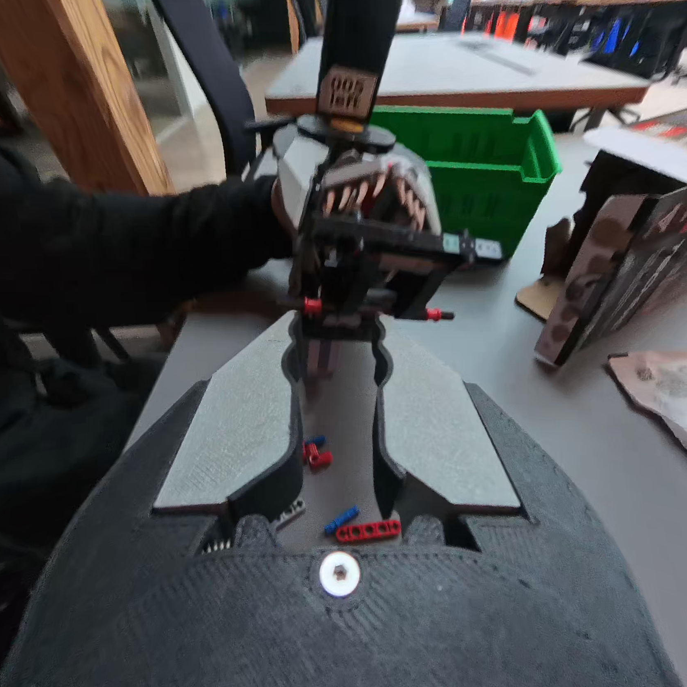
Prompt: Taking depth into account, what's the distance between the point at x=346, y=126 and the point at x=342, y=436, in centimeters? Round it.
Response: 24 cm

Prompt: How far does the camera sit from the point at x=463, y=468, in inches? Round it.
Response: The depth is 3 in.

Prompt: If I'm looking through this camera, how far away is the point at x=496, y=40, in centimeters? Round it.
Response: It's 130 cm away.

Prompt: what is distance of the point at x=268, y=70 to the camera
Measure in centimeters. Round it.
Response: 498 cm, roughly.

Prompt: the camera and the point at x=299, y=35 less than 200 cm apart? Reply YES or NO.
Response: NO.

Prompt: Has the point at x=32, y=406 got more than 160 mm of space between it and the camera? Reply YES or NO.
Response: YES.

